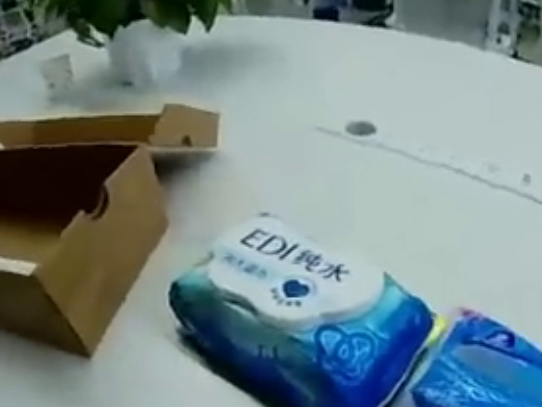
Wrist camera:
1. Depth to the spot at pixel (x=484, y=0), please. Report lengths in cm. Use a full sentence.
The spot at pixel (x=484, y=0) appears at a camera distance of 142.1 cm.
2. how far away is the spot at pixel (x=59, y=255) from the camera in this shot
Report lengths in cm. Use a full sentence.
Relative to the camera, the spot at pixel (x=59, y=255) sits at a depth of 23.7 cm.
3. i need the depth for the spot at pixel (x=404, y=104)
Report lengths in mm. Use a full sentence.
Seen from the camera, the spot at pixel (x=404, y=104) lies at a depth of 577 mm.
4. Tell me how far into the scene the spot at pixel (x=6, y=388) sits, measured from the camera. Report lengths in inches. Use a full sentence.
The spot at pixel (x=6, y=388) lies at roughly 9.6 in from the camera.
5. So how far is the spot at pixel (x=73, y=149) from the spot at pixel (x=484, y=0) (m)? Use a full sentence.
Going straight from the spot at pixel (x=73, y=149) to the spot at pixel (x=484, y=0) covers 1.713 m.
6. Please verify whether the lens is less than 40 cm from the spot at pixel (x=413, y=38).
no
